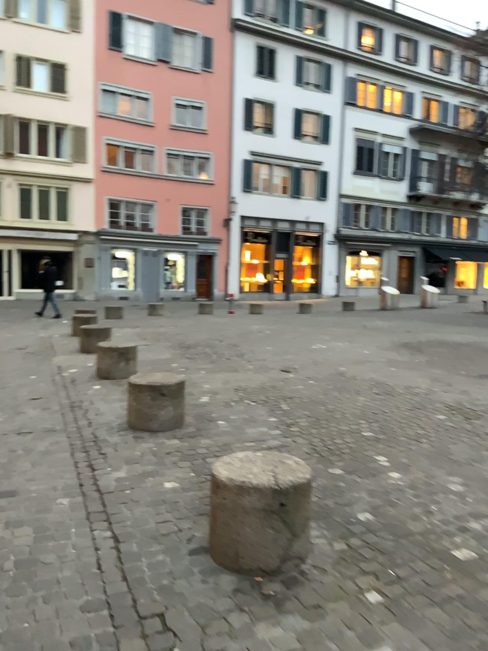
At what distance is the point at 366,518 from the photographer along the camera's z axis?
291 cm

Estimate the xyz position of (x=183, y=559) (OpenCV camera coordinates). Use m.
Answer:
(-0.27, 1.10, 2.47)

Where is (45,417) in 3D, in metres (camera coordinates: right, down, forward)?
(-1.61, 0.81, 4.43)

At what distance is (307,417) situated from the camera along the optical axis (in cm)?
469

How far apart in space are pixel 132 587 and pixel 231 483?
0.59m

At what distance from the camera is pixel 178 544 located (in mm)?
2607

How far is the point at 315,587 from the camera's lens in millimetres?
2277

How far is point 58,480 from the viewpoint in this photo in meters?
3.28

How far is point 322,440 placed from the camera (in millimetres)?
4180

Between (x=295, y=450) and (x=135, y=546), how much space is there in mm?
1679

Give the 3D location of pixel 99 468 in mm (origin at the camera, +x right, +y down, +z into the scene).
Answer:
(-934, 971, 3525)

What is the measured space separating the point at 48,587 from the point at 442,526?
1947mm

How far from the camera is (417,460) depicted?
12.5ft

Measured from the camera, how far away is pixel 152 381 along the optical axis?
14.6ft

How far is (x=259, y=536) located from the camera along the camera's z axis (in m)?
2.36

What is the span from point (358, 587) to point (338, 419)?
2405 mm

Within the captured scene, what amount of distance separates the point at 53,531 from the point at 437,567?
1.84m
